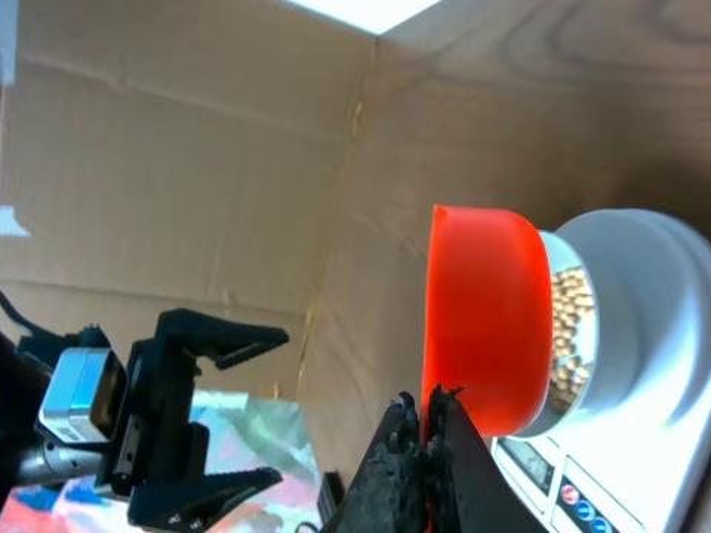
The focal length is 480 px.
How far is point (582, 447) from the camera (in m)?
0.301
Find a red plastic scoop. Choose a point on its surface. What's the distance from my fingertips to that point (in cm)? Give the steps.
Where the fingertips would meet: at (409, 440), depth ≈ 9.5 cm
Red plastic scoop: at (489, 332), depth ≈ 11.0 cm
Ahead = object depth - fingertip depth = 11.0 - 9.5 = 1.5 cm
Right of the fingertips ≈ 1.8 cm
Down from the fingertips ≈ -1.9 cm
Distance = √(ahead² + right² + down²) = √(1.5² + 1.8² + (-1.9)²) = 3.0 cm
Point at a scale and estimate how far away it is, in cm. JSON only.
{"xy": [603, 474], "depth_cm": 28.3}
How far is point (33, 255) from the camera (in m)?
0.852
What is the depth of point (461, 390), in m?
0.110
